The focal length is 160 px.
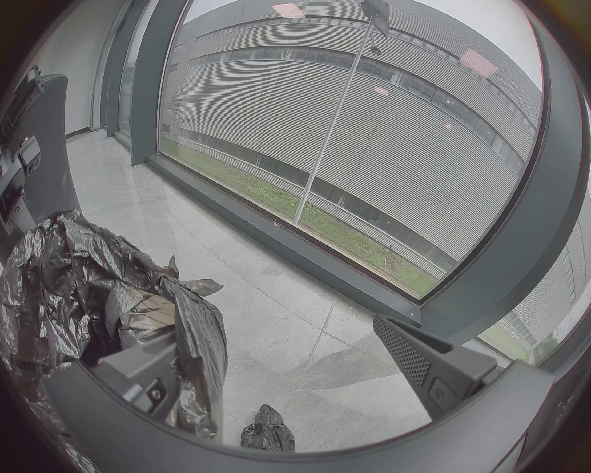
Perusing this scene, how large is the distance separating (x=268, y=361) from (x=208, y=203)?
0.485 metres

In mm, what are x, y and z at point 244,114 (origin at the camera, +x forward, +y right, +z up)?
(388, -150, 362)

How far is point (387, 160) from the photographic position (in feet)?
0.978

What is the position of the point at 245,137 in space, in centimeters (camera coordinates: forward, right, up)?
(42.3, -15.2, 30.0)

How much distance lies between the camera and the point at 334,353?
0.914 ft

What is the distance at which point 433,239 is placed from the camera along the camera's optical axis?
1.034 feet

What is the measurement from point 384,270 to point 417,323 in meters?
0.183

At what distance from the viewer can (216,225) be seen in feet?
1.488

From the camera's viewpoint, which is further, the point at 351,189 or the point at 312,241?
the point at 312,241

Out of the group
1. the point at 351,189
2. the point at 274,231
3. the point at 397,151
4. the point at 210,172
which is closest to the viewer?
the point at 397,151

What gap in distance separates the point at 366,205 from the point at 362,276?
189mm

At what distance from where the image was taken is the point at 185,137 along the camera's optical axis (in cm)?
52.9

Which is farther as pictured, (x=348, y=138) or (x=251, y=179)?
(x=251, y=179)

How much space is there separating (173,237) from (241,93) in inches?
18.09

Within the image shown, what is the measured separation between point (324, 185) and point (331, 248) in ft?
0.573

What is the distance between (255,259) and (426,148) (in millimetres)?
476

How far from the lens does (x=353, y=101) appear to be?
10.66 inches

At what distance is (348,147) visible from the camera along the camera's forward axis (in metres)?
0.324

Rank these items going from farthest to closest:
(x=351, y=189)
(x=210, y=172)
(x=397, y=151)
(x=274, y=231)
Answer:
(x=210, y=172), (x=274, y=231), (x=351, y=189), (x=397, y=151)

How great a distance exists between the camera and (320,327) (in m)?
0.317

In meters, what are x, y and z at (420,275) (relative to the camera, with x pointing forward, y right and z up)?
(0.365, 0.342, -0.105)

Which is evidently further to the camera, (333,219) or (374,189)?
(333,219)

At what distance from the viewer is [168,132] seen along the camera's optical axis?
1.839ft
